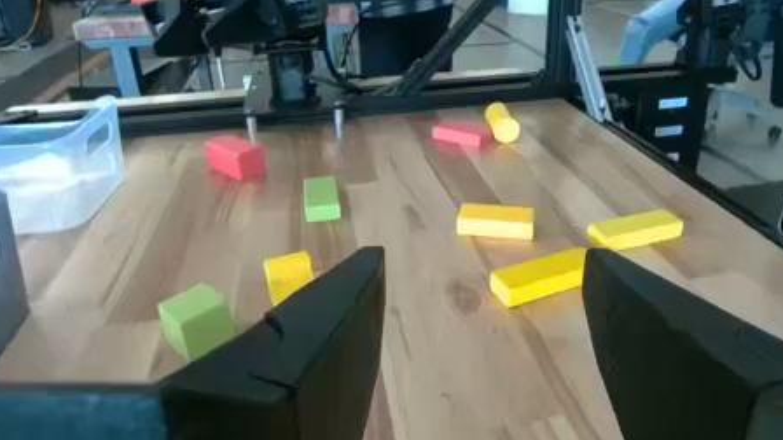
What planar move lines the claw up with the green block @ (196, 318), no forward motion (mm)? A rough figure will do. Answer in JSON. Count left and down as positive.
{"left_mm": 156, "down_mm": 136}
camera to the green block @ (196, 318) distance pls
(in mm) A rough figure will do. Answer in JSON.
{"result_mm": 332}
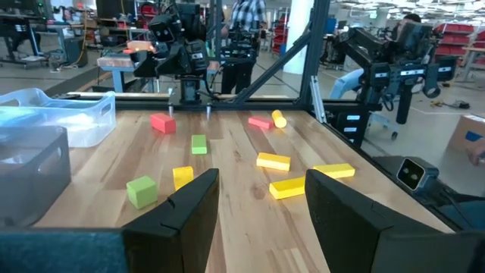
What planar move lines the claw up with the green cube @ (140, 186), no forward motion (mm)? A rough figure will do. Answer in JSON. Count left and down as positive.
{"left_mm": 154, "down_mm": 122}
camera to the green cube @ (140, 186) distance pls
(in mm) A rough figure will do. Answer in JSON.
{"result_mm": 338}
